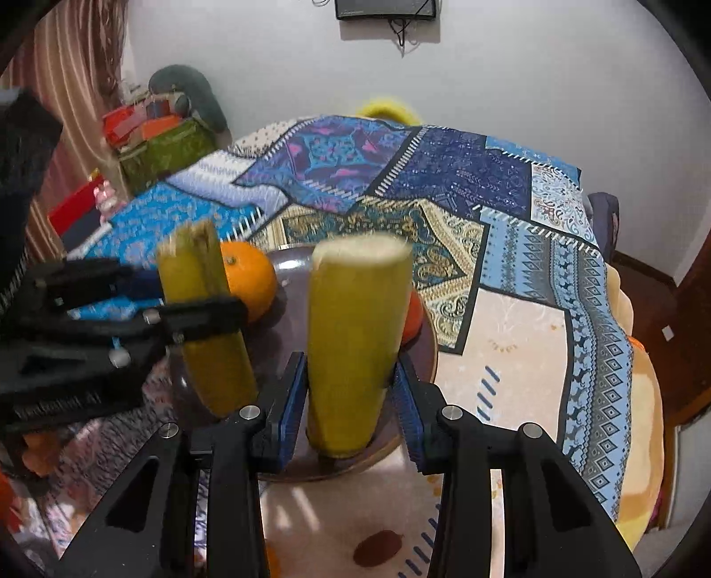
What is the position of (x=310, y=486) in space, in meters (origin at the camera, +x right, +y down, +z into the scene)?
(-0.021, 0.111, 0.130)

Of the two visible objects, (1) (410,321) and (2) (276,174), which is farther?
(2) (276,174)

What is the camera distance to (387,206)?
314 mm

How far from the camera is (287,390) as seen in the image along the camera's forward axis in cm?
8.9

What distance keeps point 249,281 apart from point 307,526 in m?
0.161

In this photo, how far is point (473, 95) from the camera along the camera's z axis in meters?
0.811

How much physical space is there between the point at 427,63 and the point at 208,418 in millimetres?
1252

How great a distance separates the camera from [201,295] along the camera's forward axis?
11.3cm

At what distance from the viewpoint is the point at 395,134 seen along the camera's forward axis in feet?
1.384

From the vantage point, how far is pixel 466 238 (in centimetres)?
27.5

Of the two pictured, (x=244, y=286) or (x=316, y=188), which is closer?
(x=244, y=286)

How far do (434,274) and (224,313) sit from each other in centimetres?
19.1

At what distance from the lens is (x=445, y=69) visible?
0.768 meters

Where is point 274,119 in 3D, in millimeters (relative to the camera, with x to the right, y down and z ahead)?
(-369, -888, 1162)

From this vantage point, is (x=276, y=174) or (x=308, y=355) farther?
(x=276, y=174)

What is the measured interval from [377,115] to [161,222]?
1045 millimetres

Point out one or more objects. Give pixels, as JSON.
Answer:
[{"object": "small dark red oval fruit", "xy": [378, 547]}]

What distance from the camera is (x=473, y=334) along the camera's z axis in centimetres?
19.6
